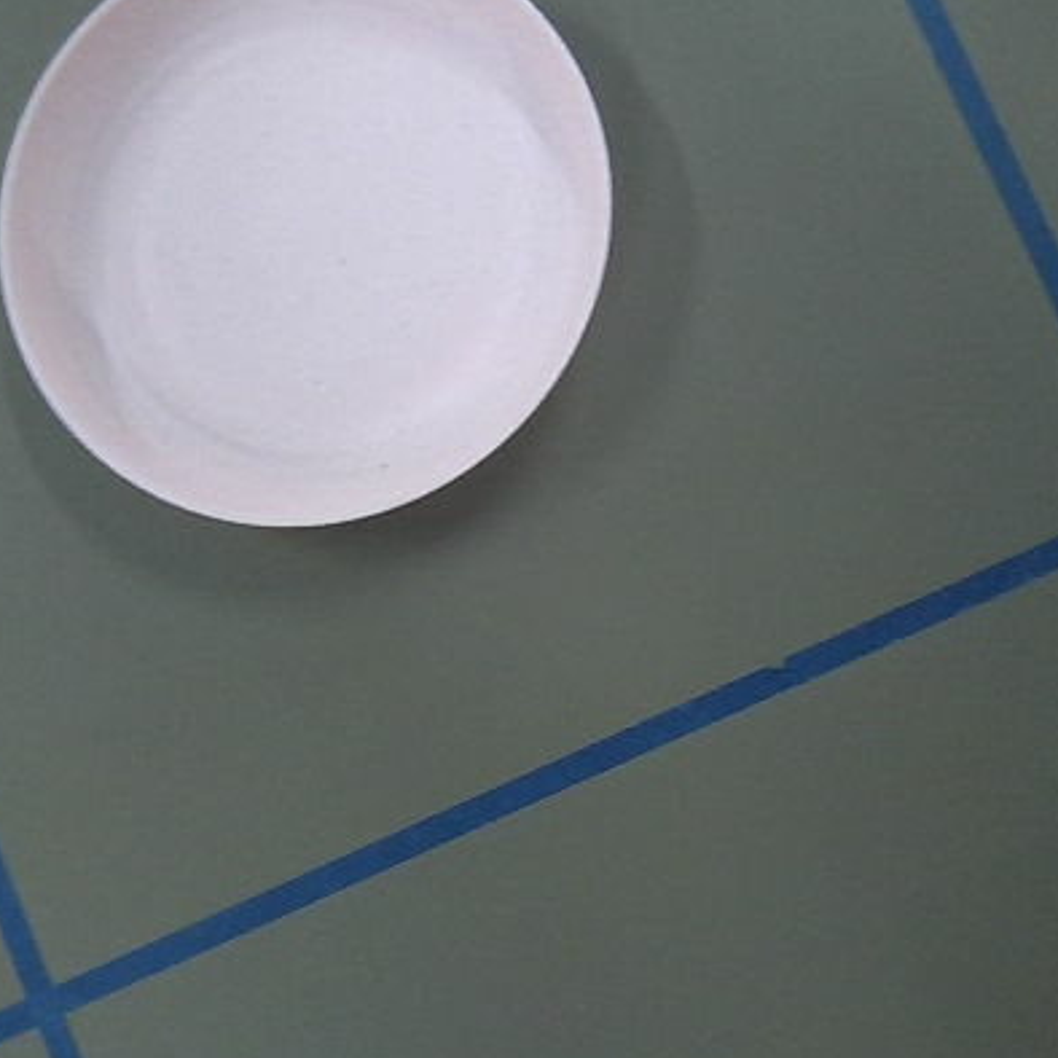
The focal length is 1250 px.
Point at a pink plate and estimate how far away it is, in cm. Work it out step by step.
Location: (307, 205)
Edges: (1, 228), (608, 228)
Apparent span = 608 - 1 = 607 px
Real span ≈ 20.1 cm
Depth = focal length · real span / apparent span = 1250 · 20.1 / 607 = 41.4 cm
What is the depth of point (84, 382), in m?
0.42
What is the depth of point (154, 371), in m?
0.42
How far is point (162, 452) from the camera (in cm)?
41.4
